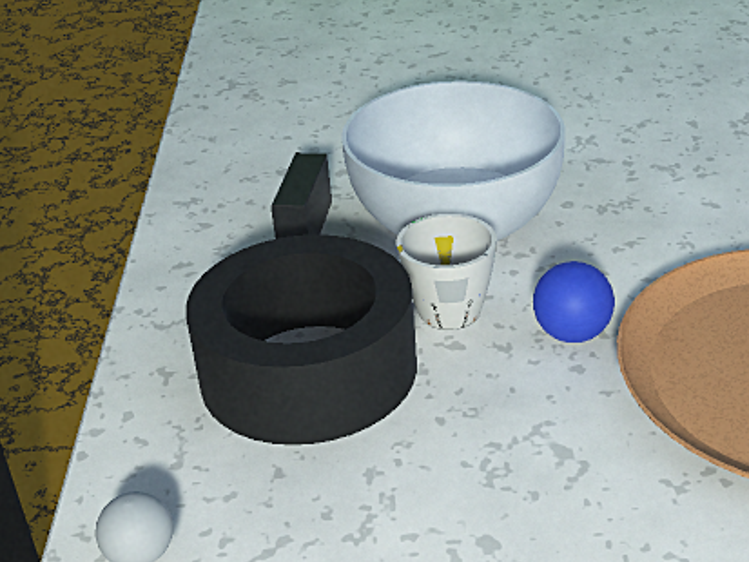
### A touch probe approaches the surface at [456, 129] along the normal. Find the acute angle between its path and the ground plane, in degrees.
21

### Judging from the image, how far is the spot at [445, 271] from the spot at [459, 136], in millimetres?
189

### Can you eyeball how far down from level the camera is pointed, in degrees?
35

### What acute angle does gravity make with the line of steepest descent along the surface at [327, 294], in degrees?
0

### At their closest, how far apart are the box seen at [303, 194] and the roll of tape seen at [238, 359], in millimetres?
49

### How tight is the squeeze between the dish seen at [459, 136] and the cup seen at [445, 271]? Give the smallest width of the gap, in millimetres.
11

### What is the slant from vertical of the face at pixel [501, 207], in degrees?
9

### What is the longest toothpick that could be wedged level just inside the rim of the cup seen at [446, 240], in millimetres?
48

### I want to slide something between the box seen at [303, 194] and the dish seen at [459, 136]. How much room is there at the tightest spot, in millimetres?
15

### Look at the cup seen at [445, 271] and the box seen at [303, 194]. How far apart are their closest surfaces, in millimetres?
73

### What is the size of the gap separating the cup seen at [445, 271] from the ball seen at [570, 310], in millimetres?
25

